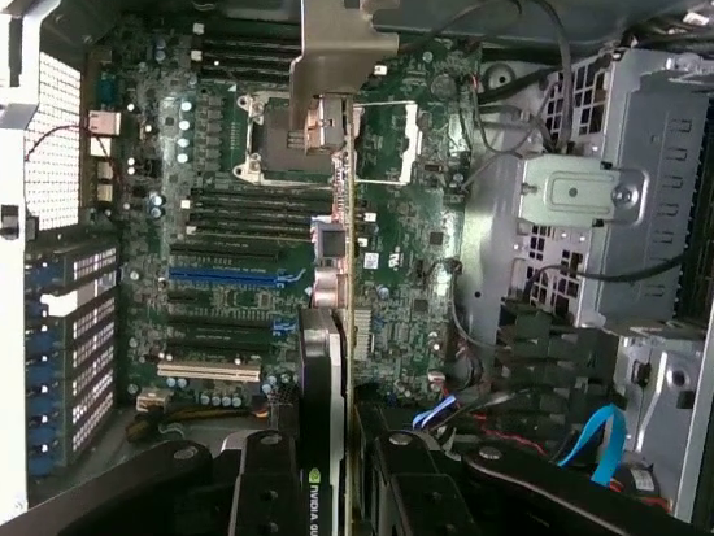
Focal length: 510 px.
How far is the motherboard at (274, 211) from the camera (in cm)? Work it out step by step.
True size ≈ 31.0 cm
Opposite edges: (260, 396), (290, 24)
Apparent size = √((290 - 260)² + (396 - 24)²) = 373 px
Distance = focal length · true size / apparent size = 510 · 31.0 / 373 = 42.4 cm
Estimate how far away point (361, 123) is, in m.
0.418
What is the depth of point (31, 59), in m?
0.280
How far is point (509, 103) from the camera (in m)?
0.434
